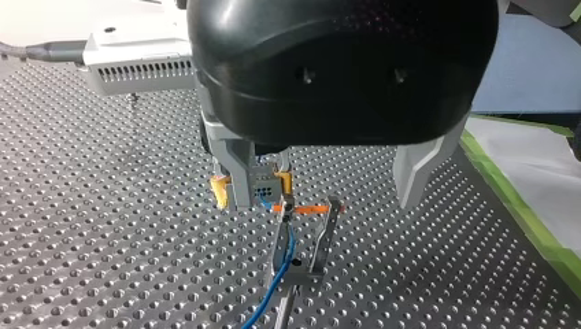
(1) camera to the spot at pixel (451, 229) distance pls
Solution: About 19.9 inches.
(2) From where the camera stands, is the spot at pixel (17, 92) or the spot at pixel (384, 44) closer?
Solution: The spot at pixel (384, 44).
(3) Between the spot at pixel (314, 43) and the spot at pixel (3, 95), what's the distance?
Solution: About 27.0 inches.
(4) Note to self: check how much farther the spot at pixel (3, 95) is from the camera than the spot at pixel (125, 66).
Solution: About 15.8 inches.
